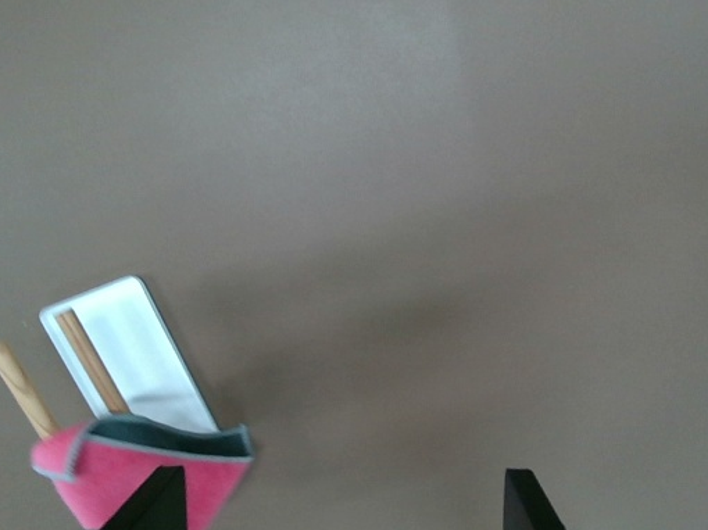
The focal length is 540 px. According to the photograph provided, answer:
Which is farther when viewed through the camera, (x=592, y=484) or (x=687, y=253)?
(x=592, y=484)

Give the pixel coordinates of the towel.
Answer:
[143,472]

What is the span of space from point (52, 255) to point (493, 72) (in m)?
0.461

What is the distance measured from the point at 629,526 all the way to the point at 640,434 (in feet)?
0.405

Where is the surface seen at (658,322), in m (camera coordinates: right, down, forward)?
(0.333, 0.063, 0.567)

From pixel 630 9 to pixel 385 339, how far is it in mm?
401

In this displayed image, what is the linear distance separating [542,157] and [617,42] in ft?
0.419

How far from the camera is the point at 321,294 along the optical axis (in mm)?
551

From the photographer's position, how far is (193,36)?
495 millimetres

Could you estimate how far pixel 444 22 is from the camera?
0.497m

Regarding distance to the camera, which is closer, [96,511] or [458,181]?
[96,511]

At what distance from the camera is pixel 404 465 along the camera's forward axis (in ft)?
1.959

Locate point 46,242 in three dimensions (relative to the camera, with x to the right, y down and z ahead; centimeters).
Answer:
(-29.7, -2.2, 53.3)

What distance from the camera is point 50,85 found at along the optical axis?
50.2 centimetres

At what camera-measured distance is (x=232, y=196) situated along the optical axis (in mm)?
527

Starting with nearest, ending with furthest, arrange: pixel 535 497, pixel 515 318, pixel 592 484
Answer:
pixel 535 497, pixel 515 318, pixel 592 484

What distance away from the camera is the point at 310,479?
59.8cm

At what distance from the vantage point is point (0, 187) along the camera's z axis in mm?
521
